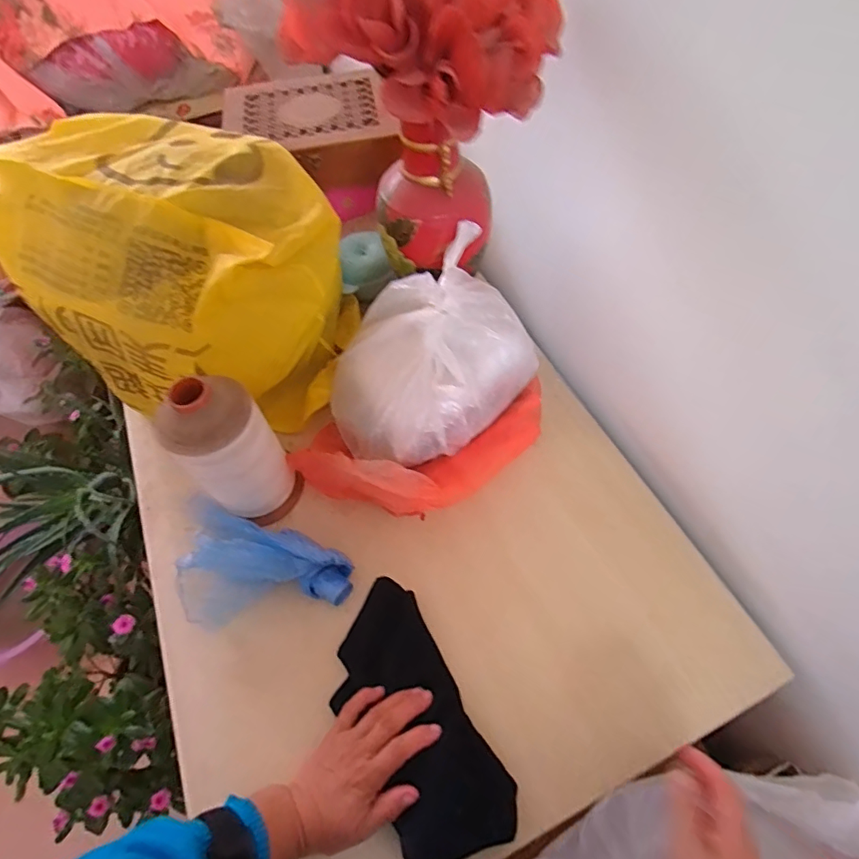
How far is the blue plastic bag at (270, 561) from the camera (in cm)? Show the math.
Opposite edges: (176, 565), (352, 565)
Real size ≈ 19.7 cm
Apparent size = 352 − 176 = 176 px
Focal length ≈ 500 px
Depth = focal length × real size / apparent size = 500 × 19.7 / 176 = 56.0 cm
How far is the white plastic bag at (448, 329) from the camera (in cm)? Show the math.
Opposite edges: (341, 438), (503, 298)
Real size ≈ 25.9 cm
Apparent size = √((503 − 341)² + (438 − 298)²) = 214 px
Depth = focal length × real size / apparent size = 500 × 25.9 / 214 = 60.5 cm
